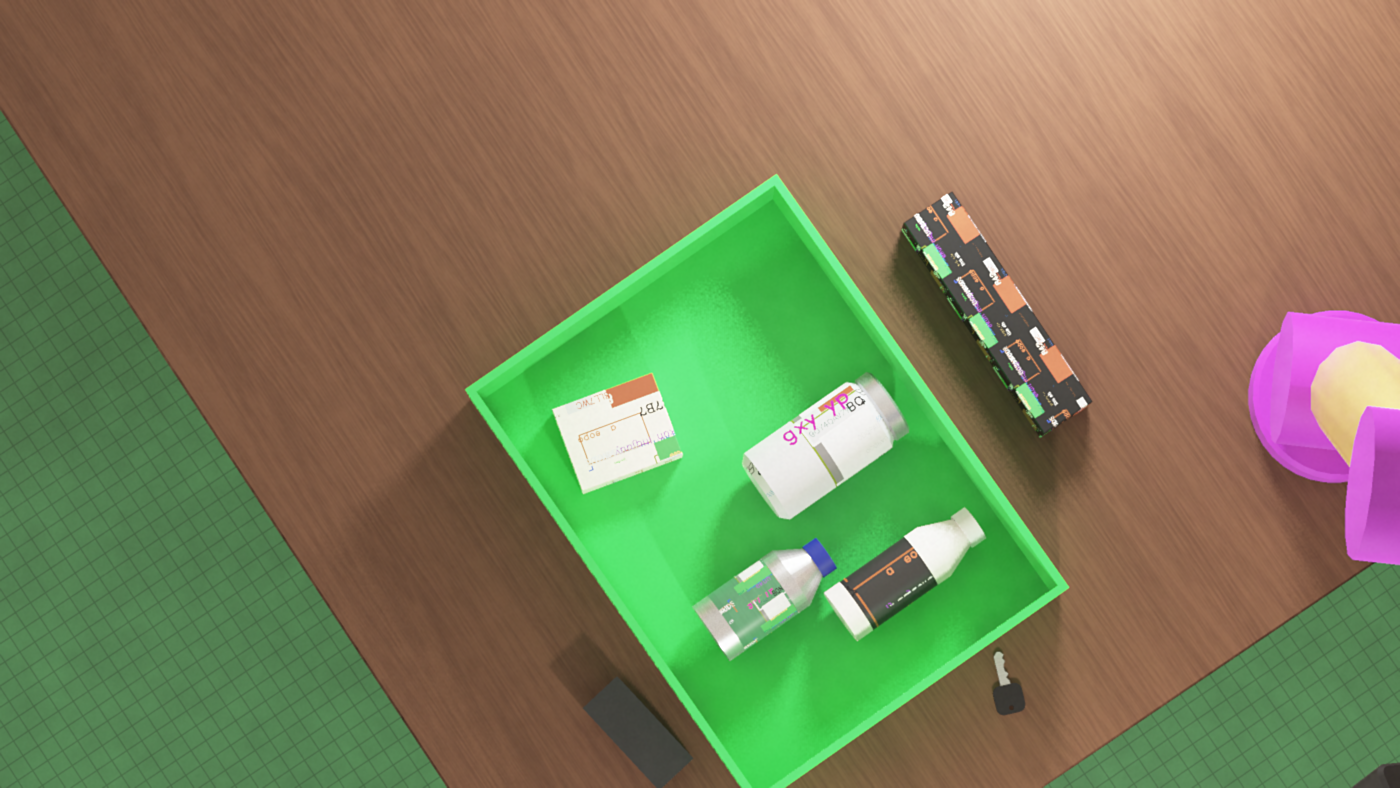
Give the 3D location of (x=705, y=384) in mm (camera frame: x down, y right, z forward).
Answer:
(-8, 4, 3191)

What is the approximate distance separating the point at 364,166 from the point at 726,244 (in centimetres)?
30.1

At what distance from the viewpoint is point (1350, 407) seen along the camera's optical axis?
9.385 feet

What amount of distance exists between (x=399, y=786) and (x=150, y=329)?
0.987 metres

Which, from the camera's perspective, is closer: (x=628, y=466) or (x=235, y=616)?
(x=628, y=466)

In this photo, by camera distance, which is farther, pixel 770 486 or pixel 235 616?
pixel 235 616

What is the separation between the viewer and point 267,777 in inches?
159.98

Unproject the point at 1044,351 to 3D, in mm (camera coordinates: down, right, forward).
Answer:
(-34, 275, 3160)

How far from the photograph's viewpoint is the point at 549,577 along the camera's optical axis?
10.425ft

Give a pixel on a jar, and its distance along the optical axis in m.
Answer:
(825, 445), 3.122 m

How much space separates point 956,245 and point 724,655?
0.378m

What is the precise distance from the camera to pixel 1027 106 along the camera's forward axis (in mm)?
3218

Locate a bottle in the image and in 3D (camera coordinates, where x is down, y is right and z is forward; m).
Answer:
[903,573], at (0.142, 0.161, 3.129)

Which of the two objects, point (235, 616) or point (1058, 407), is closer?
point (1058, 407)

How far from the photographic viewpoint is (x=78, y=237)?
4122mm

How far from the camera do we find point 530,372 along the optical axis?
3.192 m

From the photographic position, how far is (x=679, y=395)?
319.0cm

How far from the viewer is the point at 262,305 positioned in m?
3.200

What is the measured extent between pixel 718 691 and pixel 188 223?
573 mm
